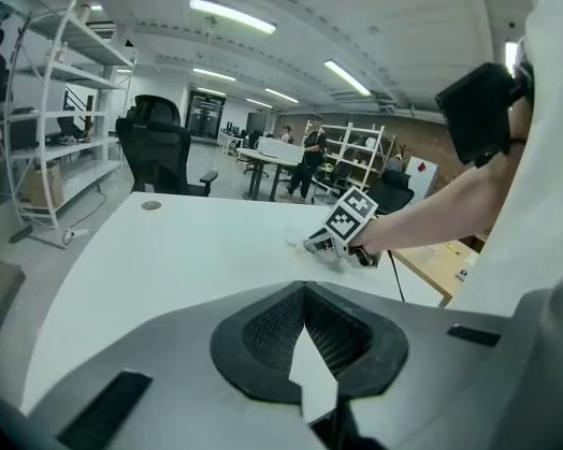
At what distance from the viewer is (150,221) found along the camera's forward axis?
35.2 cm

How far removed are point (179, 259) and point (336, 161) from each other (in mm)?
4458

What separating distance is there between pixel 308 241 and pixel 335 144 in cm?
457.4

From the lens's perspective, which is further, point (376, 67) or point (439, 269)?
point (376, 67)

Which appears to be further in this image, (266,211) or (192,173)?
(192,173)

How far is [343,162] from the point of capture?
3.710 metres

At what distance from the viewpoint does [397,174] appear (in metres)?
1.373

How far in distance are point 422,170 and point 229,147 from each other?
5809 millimetres

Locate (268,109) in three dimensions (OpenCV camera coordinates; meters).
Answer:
(-0.582, -4.200, 5.061)

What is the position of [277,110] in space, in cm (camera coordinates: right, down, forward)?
(-22.2, -414.6, 504.4)

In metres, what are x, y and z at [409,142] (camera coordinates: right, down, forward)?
(2.879, -1.819, 2.704)

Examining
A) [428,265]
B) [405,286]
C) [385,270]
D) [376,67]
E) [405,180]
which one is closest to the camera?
[405,286]

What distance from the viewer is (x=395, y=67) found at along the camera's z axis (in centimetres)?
156.1

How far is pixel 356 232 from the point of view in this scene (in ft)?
0.892

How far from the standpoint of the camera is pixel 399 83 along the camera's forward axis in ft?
6.381

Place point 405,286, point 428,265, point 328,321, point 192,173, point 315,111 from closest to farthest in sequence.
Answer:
point 328,321 → point 405,286 → point 428,265 → point 192,173 → point 315,111

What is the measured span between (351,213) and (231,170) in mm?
4174

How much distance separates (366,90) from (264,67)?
269.6cm

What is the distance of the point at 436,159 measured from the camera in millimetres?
2272

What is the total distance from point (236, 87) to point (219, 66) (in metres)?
1.267

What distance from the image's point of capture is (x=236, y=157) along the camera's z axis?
17.859 ft

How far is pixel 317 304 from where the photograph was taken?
9.5cm

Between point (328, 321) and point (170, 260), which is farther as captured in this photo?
point (170, 260)
